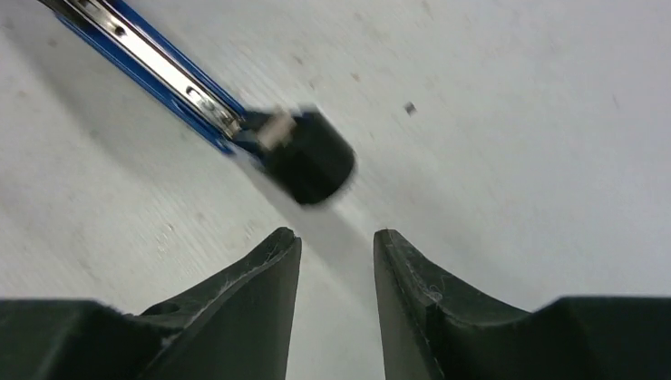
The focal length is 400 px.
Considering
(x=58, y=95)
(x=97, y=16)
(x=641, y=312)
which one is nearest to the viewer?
(x=641, y=312)

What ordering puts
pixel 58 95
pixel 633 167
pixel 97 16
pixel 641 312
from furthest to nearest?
pixel 58 95 > pixel 633 167 > pixel 97 16 > pixel 641 312

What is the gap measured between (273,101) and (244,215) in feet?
0.264

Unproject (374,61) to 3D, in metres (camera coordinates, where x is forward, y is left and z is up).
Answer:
(0.274, -0.028, 0.090)

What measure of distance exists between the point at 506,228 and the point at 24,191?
324 mm

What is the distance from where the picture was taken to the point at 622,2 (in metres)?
0.274

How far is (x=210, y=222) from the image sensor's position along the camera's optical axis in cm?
26.1

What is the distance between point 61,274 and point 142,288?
2.21 inches

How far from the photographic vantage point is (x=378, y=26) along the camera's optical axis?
278mm

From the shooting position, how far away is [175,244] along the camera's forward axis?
25.9 centimetres

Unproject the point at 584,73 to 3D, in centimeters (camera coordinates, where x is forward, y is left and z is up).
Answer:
(26.8, -17.3, 8.1)

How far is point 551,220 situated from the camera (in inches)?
9.97

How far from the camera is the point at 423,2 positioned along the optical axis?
280 mm

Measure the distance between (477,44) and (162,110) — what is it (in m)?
0.224

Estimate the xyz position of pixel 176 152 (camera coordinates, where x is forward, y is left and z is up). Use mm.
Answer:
(269, 108, 25)

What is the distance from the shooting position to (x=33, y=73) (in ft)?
0.923

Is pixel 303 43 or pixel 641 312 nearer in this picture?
pixel 641 312

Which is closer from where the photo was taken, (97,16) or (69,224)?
(97,16)

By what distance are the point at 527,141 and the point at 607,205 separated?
0.219ft

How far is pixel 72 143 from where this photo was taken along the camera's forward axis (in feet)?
0.894

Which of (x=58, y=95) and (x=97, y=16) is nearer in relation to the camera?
(x=97, y=16)

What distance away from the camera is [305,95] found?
0.892ft

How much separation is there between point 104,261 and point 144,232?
0.032 m
